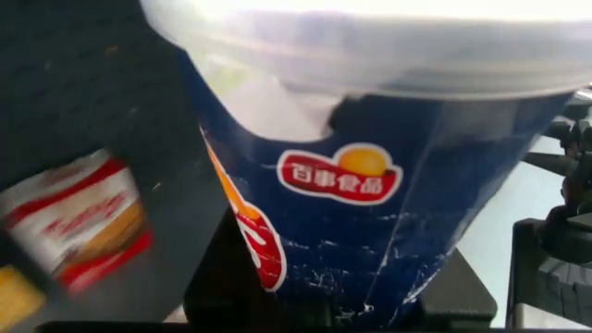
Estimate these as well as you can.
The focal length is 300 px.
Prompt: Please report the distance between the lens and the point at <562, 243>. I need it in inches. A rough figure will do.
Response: 18 in

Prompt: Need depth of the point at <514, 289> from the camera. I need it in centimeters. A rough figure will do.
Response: 45 cm

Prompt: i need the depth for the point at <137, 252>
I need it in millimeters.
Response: 363 mm

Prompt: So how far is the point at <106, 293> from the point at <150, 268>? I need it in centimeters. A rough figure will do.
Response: 5 cm

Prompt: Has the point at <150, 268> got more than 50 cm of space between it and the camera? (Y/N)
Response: N

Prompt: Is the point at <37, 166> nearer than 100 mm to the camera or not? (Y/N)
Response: N

